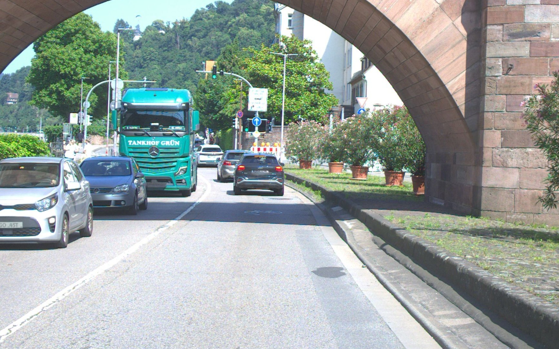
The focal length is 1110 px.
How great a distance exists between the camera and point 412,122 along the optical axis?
33004 mm

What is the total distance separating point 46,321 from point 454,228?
366 inches

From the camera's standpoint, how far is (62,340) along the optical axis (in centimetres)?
911

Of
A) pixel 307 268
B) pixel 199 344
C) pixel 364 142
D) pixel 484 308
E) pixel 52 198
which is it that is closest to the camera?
pixel 199 344

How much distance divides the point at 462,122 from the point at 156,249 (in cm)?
762

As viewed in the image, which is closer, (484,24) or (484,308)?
(484,308)

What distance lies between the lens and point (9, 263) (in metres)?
15.3

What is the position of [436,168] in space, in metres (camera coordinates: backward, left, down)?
(-27.53, -3.89, -0.15)

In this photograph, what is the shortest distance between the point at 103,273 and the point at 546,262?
547 cm

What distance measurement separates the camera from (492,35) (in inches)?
803

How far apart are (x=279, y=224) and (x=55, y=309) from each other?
1376 cm

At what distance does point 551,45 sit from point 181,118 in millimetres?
21441

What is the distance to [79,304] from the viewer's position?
11.1 meters

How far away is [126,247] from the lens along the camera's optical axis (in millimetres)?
18012

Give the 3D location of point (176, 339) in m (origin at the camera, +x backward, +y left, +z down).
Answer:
(-9.18, 0.86, 1.36)

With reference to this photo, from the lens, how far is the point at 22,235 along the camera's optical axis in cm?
1753

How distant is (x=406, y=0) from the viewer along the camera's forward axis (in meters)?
20.6

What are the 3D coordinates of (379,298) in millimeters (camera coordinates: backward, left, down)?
(-12195, -1102, 1359)

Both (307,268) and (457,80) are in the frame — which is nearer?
(307,268)

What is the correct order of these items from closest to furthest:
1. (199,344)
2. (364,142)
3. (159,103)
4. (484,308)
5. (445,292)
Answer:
(199,344) < (484,308) < (445,292) < (159,103) < (364,142)

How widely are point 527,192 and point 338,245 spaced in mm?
3567

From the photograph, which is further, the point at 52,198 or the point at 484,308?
the point at 52,198

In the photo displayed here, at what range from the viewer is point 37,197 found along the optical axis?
17.6 metres
